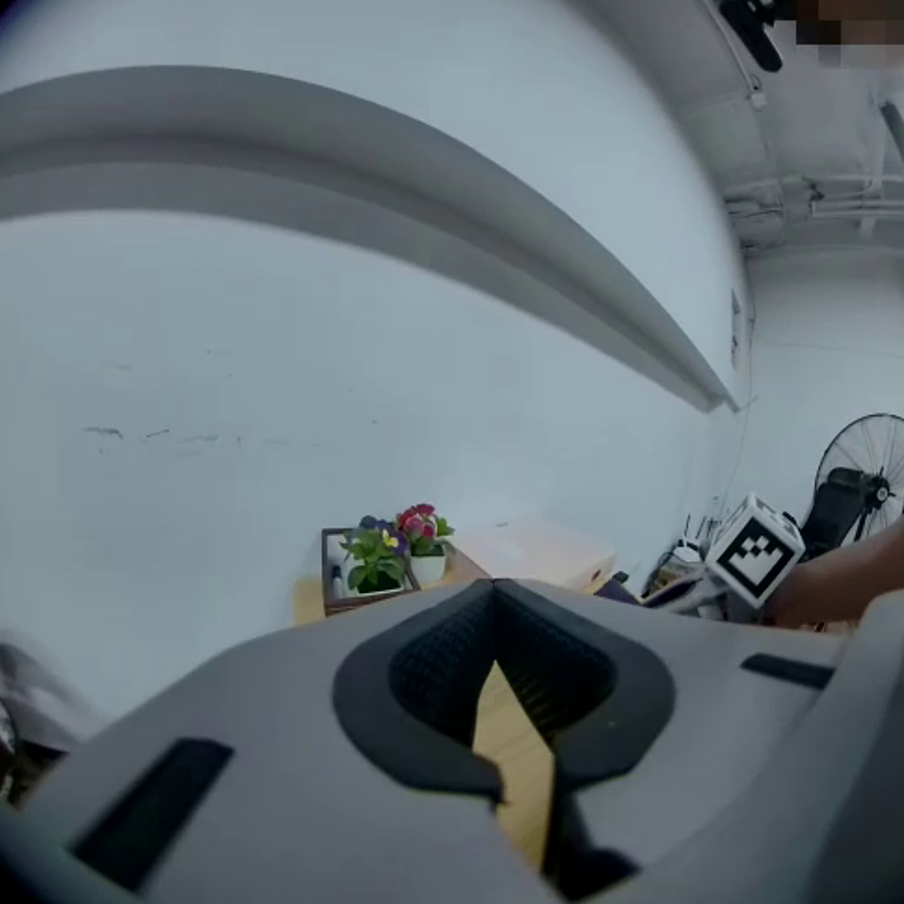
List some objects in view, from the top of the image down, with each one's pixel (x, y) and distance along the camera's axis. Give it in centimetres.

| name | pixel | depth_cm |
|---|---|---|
| potted flower plant | [423, 529] | 46.2 |
| potted flower plant | [378, 549] | 35.6 |
| white flower pot | [426, 570] | 47.8 |
| wooden tray | [332, 605] | 28.3 |

